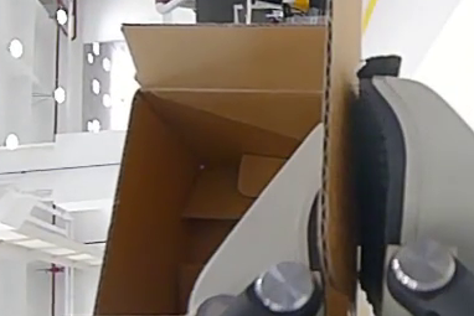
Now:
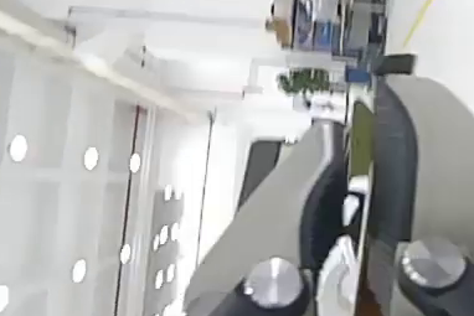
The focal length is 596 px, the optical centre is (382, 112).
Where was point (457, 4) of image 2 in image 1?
hidden
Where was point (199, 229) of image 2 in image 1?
out of view
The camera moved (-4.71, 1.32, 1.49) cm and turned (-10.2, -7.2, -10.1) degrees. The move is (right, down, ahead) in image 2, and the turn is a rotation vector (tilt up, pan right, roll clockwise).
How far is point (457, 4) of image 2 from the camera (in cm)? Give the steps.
Same point in image 1: hidden, so can't triangulate
Depth by eye ≈ 326.7 cm
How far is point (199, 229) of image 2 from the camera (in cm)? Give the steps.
Same point in image 1: out of view, so can't triangulate
Depth by eye ≈ 618.3 cm
